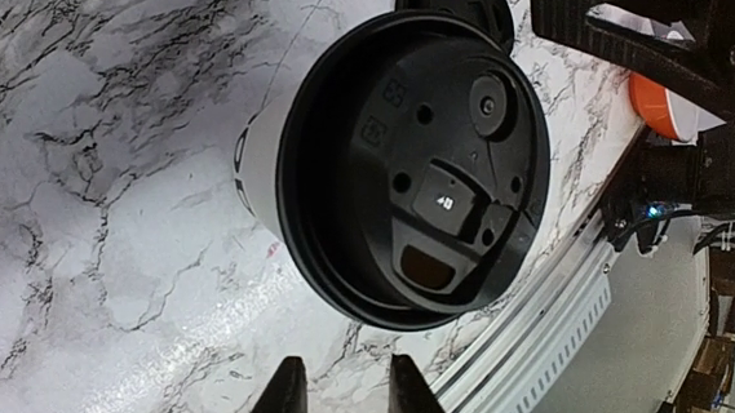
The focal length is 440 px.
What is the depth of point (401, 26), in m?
0.108
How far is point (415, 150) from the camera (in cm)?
10.0
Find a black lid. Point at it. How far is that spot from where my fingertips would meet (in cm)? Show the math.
Where the fingertips would meet: at (347, 373), depth ≈ 9.3 cm
Black lid: at (411, 176), depth ≈ 10.0 cm
Forward = object depth − fingertip depth = 10.0 − 9.3 = 0.7 cm
Right of the fingertips ≈ 1.5 cm
Down from the fingertips ≈ -4.6 cm
Distance = √(forward² + right² + down²) = √(0.7² + 1.5² + (-4.6)²) = 4.9 cm
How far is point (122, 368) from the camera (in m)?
0.172
